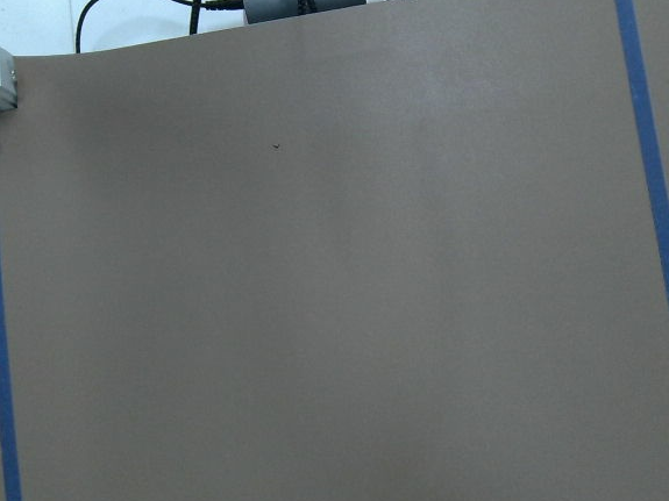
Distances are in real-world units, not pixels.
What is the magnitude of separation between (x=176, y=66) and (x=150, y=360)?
18.2 centimetres

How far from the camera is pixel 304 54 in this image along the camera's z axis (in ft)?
1.088

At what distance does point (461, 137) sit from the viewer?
1.049 feet

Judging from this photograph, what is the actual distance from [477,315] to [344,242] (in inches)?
3.45

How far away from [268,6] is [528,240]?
0.730 feet

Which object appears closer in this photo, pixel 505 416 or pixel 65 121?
pixel 505 416

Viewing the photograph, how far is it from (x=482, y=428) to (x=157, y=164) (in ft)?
0.813

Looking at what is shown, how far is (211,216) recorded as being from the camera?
0.326 m

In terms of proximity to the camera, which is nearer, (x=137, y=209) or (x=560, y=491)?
(x=560, y=491)

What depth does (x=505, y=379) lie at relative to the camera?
305mm

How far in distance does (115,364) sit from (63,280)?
0.201 feet

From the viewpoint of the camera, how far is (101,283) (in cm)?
32.7

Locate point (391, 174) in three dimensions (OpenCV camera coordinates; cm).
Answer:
(3.4, -4.5, 32.1)

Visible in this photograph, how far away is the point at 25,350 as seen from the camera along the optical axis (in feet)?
1.071

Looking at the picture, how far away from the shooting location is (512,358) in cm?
30.6

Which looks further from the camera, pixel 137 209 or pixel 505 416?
pixel 137 209

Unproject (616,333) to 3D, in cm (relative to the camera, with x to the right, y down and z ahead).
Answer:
(15.9, 4.7, 30.3)

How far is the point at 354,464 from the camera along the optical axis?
0.307m

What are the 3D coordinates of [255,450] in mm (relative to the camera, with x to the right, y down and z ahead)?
(-46, 116, 312)

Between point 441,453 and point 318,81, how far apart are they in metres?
0.231

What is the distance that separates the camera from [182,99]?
335 millimetres
